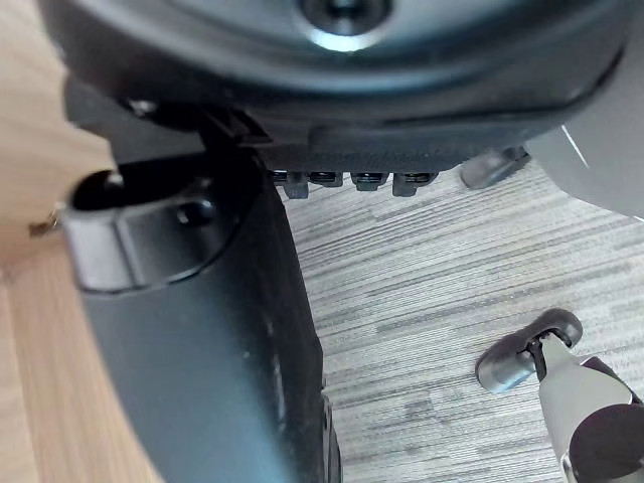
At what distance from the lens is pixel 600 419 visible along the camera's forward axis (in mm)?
270

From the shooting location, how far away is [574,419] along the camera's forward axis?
29.1 centimetres

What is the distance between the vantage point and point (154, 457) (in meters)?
0.066

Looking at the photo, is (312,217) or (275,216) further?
(312,217)

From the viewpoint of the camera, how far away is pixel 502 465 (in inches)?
19.79

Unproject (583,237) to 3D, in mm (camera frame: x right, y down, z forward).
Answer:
(401, -13, 476)

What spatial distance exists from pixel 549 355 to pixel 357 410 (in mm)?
336

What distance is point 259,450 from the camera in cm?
6.4

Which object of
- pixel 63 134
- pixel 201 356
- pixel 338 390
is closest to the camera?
pixel 201 356

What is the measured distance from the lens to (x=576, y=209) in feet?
1.574

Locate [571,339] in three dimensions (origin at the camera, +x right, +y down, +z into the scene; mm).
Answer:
(376, 145, 469)

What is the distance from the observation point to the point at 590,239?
473 mm

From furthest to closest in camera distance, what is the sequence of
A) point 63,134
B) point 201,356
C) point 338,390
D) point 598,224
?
point 338,390 > point 598,224 > point 63,134 > point 201,356

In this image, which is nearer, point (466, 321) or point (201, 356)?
point (201, 356)

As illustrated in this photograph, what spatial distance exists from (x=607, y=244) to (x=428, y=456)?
1.508 feet

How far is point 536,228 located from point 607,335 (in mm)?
192

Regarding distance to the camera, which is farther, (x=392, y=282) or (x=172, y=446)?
(x=392, y=282)

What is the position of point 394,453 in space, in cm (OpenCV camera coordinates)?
(12.1, 37.8, 55.3)

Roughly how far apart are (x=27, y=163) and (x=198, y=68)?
0.554 metres

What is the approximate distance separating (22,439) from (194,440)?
3.343 feet

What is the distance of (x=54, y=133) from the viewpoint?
0.392m

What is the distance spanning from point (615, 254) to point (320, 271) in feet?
1.578

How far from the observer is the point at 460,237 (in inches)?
20.86
